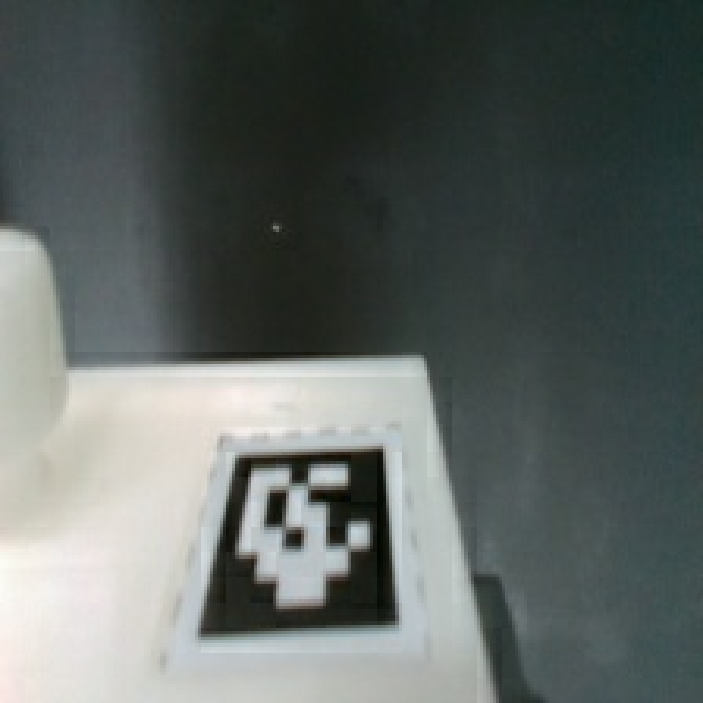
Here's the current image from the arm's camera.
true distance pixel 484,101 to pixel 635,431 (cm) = 7
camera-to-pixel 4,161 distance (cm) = 14
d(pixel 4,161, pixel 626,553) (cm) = 19
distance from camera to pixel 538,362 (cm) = 14
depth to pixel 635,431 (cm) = 14
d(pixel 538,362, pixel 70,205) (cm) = 13
